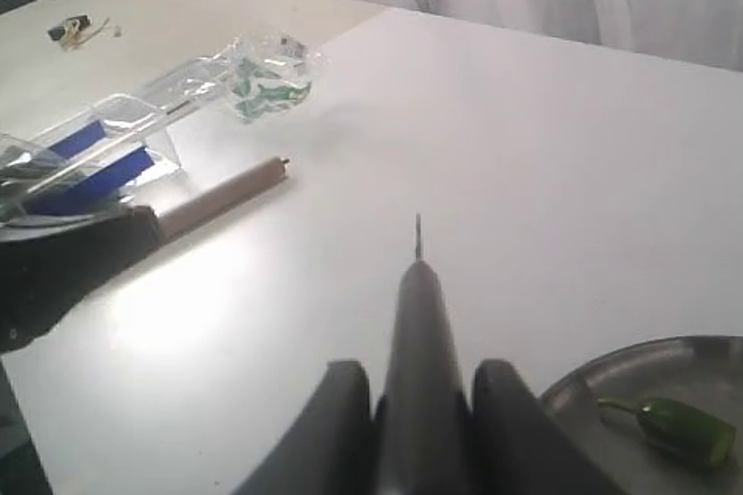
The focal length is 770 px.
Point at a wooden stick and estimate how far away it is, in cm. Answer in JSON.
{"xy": [223, 196], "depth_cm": 89.1}
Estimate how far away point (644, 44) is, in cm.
106.7
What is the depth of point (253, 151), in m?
1.011
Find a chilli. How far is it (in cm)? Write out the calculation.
Location: (683, 428)
Edges: (655, 445), (677, 402)
Size in pixels = sqrt((677 - 655)^2 + (445 - 402)^2) = 48 px
True size: about 2.9 cm
Distance = focal length * true size / size in pixels = 770 * 2.9 / 48 = 46.5 cm
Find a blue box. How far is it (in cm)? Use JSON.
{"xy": [88, 168], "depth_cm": 94.0}
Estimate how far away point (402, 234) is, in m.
0.759
